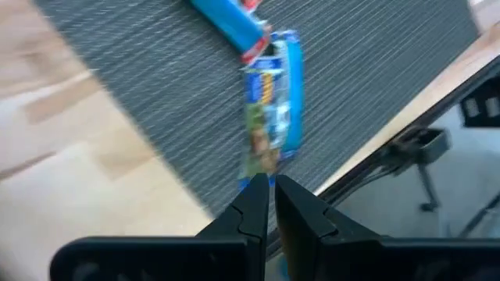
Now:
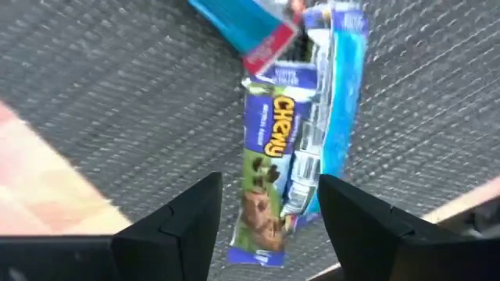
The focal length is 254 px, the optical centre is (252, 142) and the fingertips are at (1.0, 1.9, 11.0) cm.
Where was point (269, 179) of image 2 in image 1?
[262, 122]
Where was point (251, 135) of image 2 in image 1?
[250, 95]
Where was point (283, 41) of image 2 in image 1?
[262, 46]
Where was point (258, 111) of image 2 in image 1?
[252, 81]
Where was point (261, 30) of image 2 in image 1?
[251, 41]
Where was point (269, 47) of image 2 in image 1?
[255, 49]
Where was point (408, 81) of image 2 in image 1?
[324, 71]
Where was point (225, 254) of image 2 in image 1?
[237, 185]
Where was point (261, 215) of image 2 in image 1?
[261, 146]
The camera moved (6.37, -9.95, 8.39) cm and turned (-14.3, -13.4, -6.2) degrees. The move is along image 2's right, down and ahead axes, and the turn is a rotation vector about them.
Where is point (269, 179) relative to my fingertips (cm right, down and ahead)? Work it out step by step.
In image 1: (262, 122)
Lens distortion: small
Without the rotation = (262, 122) rotated by (14.3, 13.4, 6.2) degrees = (332, 58)
Shift in y = 58 - 179 = -121 px
Pixels from centre = 58 - 142 = -84 px
Depth = (focal length * move down - pixels from centre * move ahead) / shift = (254 * (-9.95) - (-84) * 8.39) / (-121) = (-2527.3 - (-704.76)) / (-121) = -1822.54 / (-121) = 15.1 cm
Right of the camera = (x - centre x) * depth / focal length = (269 - 252) * 15.1 / 254 = 1.0 cm
Down from the camera = (y - centre y) * depth / focal length = (179 - 142) * 15.1 / 254 = 2.2 cm
From the fingertips = (right, down, depth) - fingertips = (1.0, 2.2, 15.1) - (1.0, 1.9, 11.0) = (0.0, 0.3, 4.1) cm
Between the fingers? no
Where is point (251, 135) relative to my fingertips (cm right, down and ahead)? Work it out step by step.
In image 1: (250, 95)
Lens distortion: small
Without the rotation = (250, 95) rotated by (14.3, 13.4, 6.2) degrees = (323, 26)
Shift in y = 26 - 135 = -109 px
Pixels from centre = 26 - 142 = -116 px
Depth = (focal length * move down - pixels from centre * move ahead) / shift = (254 * (-9.95) - (-116) * 8.39) / (-109) = (-2527.3 - (-973.24)) / (-109) = -1554.06 / (-109) = 14.3 cm
Right of the camera = (x - centre x) * depth / focal length = (251 - 252) * 14.3 / 254 = -0.1 cm
Down from the camera = (y - centre y) * depth / focal length = (135 - 142) * 14.3 / 254 = -0.4 cm
From the fingertips = (right, down, depth) - fingertips = (-0.1, -0.4, 14.3) - (1.0, 1.9, 11.0) = (-1.1, -2.3, 3.3) cm
Between the fingers? no
